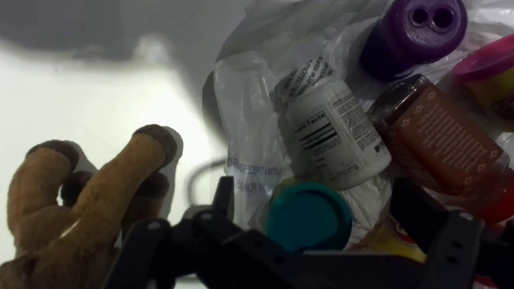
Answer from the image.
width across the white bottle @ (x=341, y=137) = 4.5 cm
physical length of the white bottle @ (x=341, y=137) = 8.2 cm
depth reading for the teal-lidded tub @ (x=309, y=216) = 17.6 cm
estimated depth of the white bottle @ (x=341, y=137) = 18.1 cm
